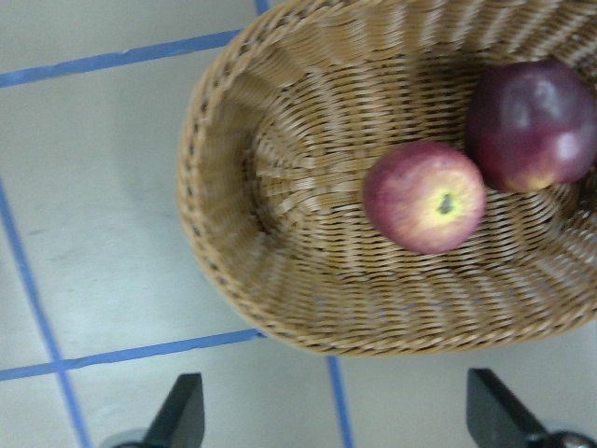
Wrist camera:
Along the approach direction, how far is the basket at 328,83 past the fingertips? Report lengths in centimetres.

17.4 cm

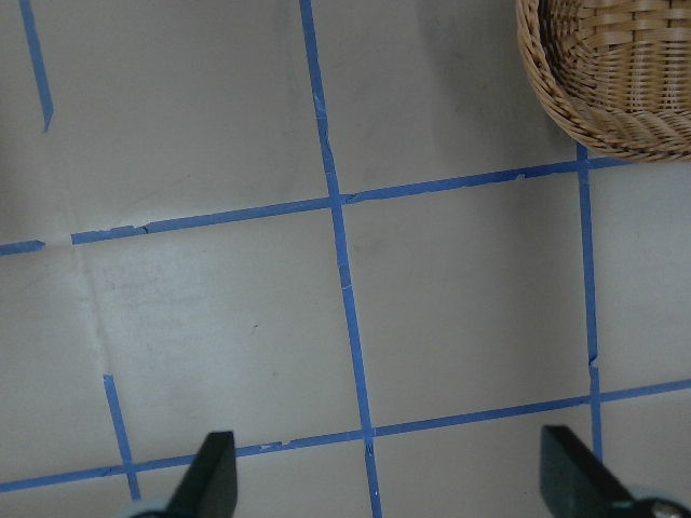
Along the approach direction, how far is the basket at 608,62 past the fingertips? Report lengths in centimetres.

30.8 cm

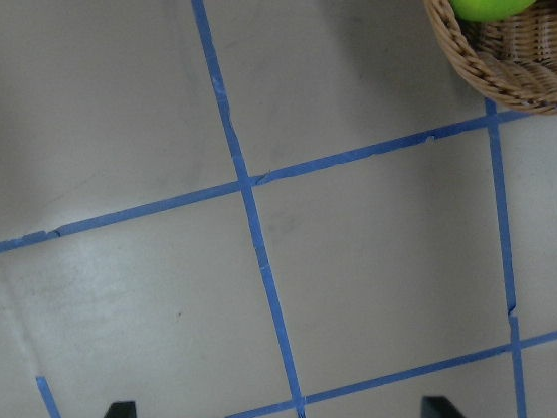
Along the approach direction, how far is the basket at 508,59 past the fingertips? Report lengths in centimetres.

26.8 cm

